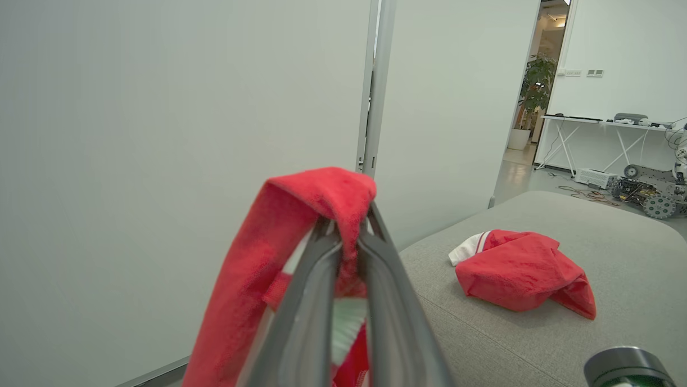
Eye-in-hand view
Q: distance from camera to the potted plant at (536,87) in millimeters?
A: 3821 mm
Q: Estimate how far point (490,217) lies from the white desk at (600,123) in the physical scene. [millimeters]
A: 3499 mm
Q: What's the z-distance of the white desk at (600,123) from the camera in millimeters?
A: 3039 mm
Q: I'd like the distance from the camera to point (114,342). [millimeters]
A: 495 mm
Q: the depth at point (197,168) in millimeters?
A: 498 mm
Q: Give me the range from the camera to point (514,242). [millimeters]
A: 453 mm
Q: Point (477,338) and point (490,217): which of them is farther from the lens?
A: point (490,217)
